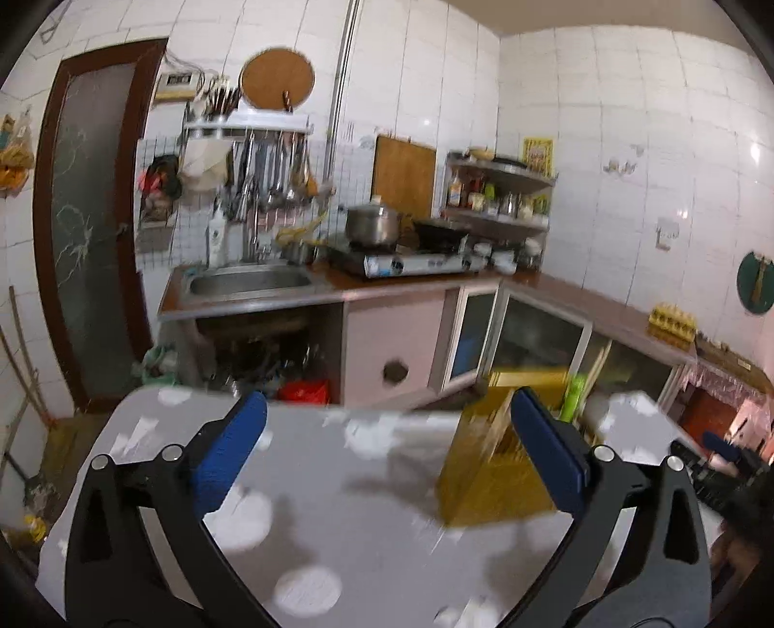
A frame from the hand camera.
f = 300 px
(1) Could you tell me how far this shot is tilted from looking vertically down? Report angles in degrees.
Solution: 68°
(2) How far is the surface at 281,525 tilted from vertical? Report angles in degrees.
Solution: 90°
